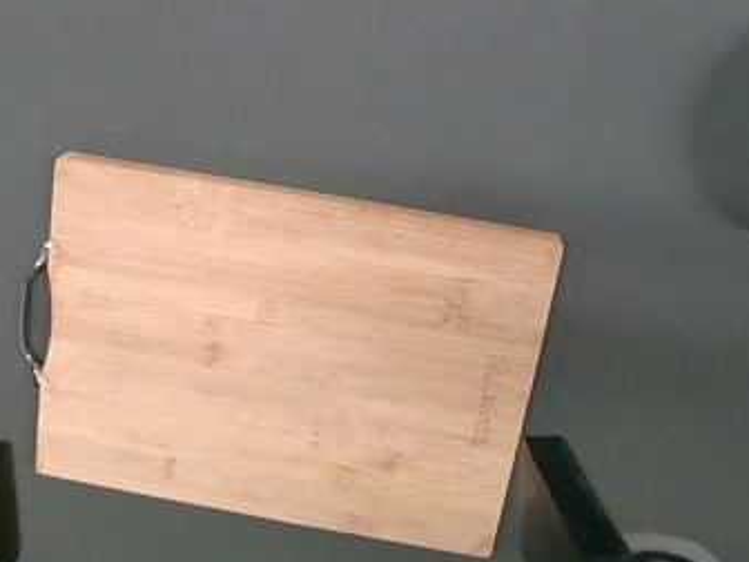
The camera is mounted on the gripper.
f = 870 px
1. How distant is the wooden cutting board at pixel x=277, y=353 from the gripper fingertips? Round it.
Approximately 42 cm.
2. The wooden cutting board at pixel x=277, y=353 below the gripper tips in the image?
No.
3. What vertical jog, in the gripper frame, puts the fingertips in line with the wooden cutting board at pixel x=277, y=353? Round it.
Down: 10 cm.
